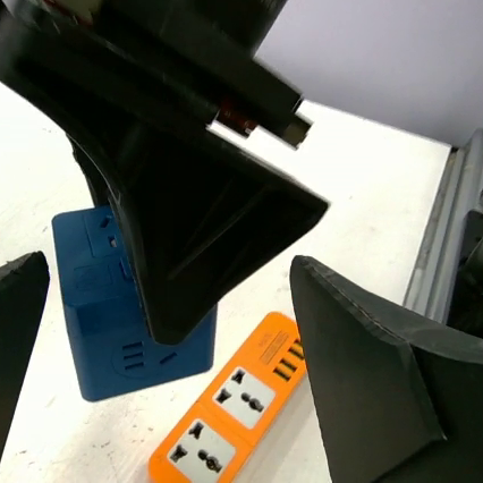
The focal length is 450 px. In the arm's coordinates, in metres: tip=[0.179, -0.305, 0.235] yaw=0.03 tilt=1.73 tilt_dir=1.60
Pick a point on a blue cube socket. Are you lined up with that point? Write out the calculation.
Blue cube socket: at (119, 361)
Spot straight below the gripper: (167, 265)
Gap right in the image ≈ -0.017 m
Gap up in the image ≈ -0.009 m
Image right, in the arm's axes = (cos(yaw), sin(yaw)) = (cos(0.03), sin(0.03)) = (1.000, 0.030)
Image up, in the arm's axes = (-sin(yaw), cos(yaw)) = (-0.030, 1.000)
Move = gap right × image right + gap up × image up = -0.017 × (1.000, 0.030) + (-0.009) × (-0.030, 1.000) = (-0.017, -0.010) m
New position = tip + move = (0.179, -0.305) + (-0.017, -0.010) = (0.162, -0.315) m
Distance to move = √((-0.017)² + (-0.010)²) = 0.01972 m
Lined up (within 0.02 m)? 0.01972 < 0.02, so yes
